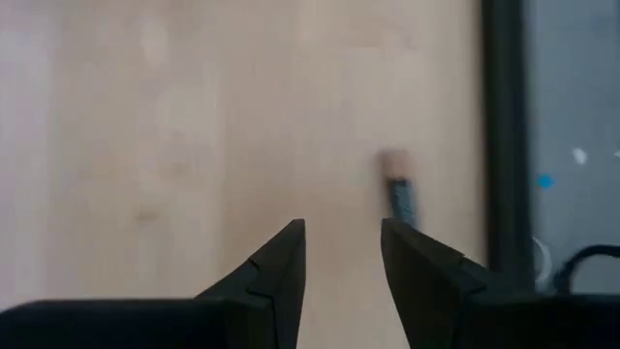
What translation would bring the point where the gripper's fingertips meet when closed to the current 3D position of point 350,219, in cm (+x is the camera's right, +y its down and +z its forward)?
(1.2, 0.7, 7.6)

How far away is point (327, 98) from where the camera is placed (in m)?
0.188

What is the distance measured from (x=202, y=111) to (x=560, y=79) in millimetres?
223

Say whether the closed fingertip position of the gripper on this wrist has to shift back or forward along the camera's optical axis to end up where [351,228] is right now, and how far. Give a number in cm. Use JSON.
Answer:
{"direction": "forward", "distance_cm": 7.6}

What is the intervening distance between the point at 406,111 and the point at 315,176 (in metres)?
0.068

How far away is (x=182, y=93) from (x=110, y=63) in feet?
0.143

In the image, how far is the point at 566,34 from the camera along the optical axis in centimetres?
20.0

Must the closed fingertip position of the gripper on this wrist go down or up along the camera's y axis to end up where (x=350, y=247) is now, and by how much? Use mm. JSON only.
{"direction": "down", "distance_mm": 23}

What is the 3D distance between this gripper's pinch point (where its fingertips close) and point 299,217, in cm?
7.6

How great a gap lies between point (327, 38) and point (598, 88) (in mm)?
177

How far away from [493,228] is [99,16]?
26.0 cm

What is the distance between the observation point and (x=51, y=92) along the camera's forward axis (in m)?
0.174

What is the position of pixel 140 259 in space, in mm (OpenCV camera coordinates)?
(-95, 46, 174)

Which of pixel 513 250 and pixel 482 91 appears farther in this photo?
pixel 482 91

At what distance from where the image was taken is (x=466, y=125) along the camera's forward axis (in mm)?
194

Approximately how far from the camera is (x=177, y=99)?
0.180 metres

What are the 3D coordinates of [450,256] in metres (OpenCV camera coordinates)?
(0.034, 0.020, 0.077)

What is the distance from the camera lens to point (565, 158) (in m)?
0.197

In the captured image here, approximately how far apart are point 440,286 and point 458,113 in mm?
157

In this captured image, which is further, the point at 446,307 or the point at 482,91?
the point at 482,91

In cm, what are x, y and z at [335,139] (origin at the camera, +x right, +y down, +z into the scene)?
(1.4, -2.2, 18.7)

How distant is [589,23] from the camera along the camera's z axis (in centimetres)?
20.2

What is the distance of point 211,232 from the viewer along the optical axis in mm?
178

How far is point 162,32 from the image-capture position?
0.595ft
